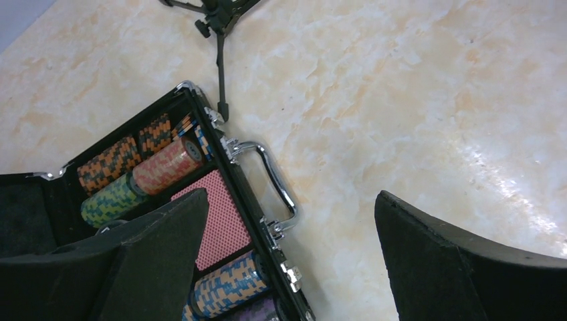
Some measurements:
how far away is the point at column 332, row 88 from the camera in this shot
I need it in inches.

Maybe 12.6 in.

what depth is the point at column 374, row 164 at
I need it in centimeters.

29.4 cm.

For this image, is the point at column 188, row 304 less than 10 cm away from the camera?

No

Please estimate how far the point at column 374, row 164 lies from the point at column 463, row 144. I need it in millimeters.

About 84 mm apart.

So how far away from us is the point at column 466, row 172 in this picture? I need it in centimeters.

Around 27.1 cm.

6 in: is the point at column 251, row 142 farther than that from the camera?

Yes

